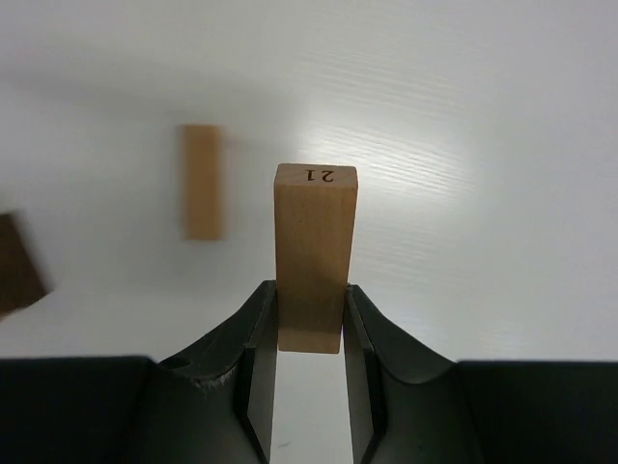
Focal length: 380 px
Prompt: Tell me the distance between the camera and the spot at pixel (177, 191). Give it in millimetres. Number only.
Response: 256

Prompt: Tell me the distance between the camera and the spot at pixel (470, 21). Give it in millimetres. Number only.
Response: 250

Prompt: Tell me the distance between the camera and the spot at pixel (77, 242). Give it in millimetres. Number only.
Response: 257

Prompt: Tell me the distance between the camera and the spot at pixel (571, 222). Give it in millimetres. Number only.
Response: 292

Prompt: Tell me the distance between the camera and the spot at pixel (429, 256). Give it in millimetres. Number only.
Response: 286

